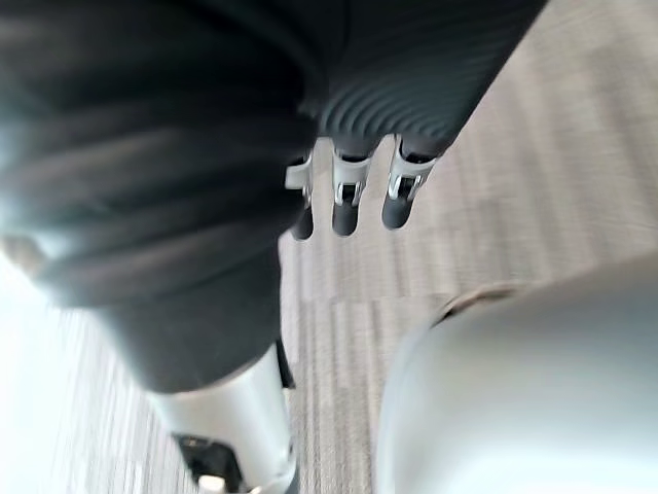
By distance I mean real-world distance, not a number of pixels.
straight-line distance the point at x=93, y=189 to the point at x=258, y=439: 2.3 inches
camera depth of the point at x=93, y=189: 1.7 inches
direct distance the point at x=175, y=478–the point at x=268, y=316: 39.5 inches
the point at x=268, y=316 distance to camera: 2.6 inches
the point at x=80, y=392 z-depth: 44.3 inches
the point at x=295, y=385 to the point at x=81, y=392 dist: 36.8 inches
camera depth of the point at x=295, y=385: 27.8 inches
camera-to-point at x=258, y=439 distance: 2.6 inches
